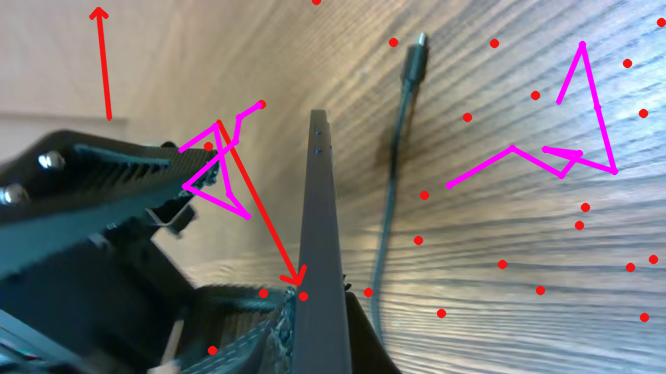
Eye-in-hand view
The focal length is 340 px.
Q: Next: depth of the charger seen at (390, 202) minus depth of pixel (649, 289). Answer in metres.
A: 0.091 m
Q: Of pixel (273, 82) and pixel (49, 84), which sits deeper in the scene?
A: Pixel (49, 84)
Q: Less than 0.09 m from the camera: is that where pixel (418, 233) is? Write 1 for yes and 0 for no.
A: 0
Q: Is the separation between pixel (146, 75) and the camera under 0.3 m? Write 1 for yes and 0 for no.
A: 0
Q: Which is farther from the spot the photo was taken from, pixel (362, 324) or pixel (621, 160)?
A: Pixel (621, 160)
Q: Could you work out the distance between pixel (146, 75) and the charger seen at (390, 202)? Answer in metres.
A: 0.621 m
